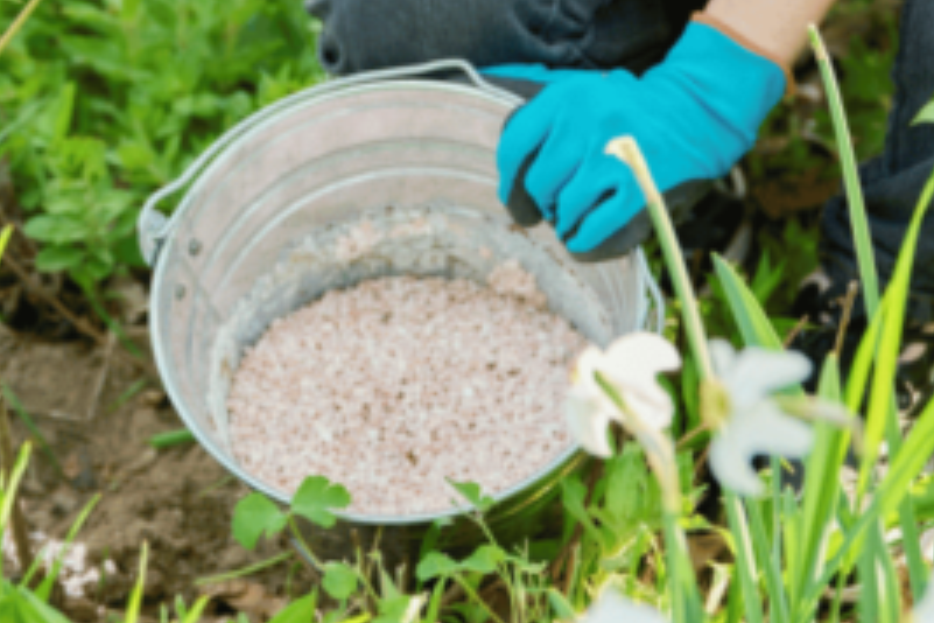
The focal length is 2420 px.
Determine whether the galvanized metal bucket is narrower than 0.54 m. Reply YES or NO.
YES

Give an estimate of the distance between the galvanized metal bucket @ (404,215) and the teal gardening glove @ (645,110). Measure in metres. Just the number.
0.25

